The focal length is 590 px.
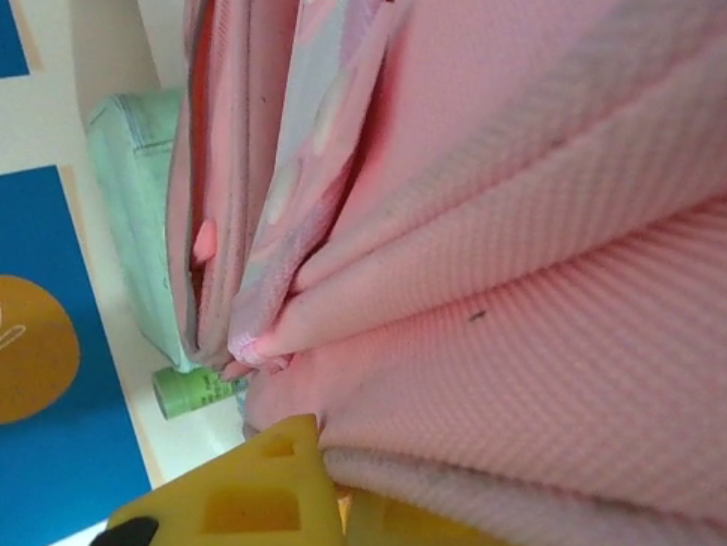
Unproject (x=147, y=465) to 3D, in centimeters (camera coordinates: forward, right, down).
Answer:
(70.3, -25.9, 23.1)

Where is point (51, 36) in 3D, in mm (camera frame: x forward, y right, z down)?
(656, -366, -277)

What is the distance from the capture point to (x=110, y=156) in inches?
21.55

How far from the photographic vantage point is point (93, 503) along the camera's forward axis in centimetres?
67.2

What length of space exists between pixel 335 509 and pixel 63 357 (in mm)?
687

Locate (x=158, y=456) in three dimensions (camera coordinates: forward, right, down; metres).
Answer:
(0.710, -0.249, 0.222)

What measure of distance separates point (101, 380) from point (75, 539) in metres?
0.18

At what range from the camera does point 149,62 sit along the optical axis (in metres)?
0.71

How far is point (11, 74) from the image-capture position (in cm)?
63.5

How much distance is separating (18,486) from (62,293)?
0.704 ft

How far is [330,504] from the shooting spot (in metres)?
0.07

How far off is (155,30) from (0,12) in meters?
0.18

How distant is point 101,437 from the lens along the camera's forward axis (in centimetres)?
67.7

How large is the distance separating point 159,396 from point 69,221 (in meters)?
0.25

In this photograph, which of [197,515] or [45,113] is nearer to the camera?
[197,515]

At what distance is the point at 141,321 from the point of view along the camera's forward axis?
65.7 centimetres

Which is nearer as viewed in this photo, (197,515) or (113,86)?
(197,515)

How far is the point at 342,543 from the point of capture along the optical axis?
61 mm

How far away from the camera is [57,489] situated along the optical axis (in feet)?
2.14

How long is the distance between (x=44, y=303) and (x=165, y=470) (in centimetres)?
24.6
